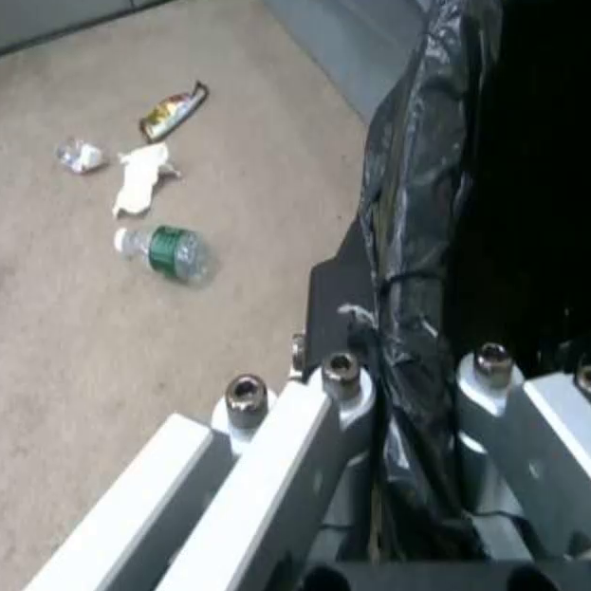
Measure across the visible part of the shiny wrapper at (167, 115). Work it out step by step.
True size ≈ 18.5 cm
Edge pixels: (143, 136), (203, 84)
Apparent size = √((203 − 143)² + (136 − 84)²) = 79 px
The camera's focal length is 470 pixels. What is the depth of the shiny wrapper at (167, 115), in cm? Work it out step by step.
Depth = focal length × true size / apparent size = 470 × 18.5 / 79 = 110.1 cm
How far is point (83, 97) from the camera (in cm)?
121.2
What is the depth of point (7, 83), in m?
1.332
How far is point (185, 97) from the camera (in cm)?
108.3
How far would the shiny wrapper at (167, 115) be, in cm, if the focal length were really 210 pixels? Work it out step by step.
Depth = focal length × true size / apparent size = 210 × 18.5 / 79 = 49.2 cm
